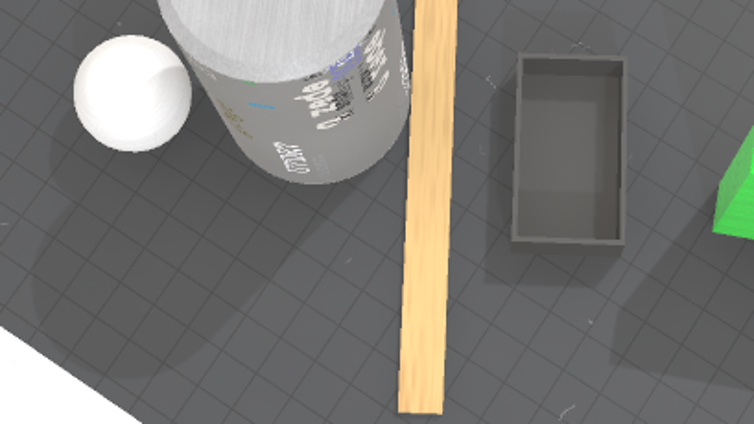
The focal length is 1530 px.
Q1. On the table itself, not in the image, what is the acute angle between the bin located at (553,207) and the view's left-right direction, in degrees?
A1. 87

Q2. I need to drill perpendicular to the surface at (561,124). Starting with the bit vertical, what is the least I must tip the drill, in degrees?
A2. 0

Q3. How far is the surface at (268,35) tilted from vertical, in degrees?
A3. 90

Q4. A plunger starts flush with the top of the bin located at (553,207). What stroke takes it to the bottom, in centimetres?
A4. 2

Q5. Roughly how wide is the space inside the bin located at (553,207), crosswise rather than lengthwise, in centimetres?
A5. 3

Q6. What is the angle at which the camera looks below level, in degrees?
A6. 76

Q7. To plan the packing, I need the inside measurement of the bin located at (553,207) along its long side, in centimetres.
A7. 6

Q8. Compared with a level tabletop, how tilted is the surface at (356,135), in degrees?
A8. 90

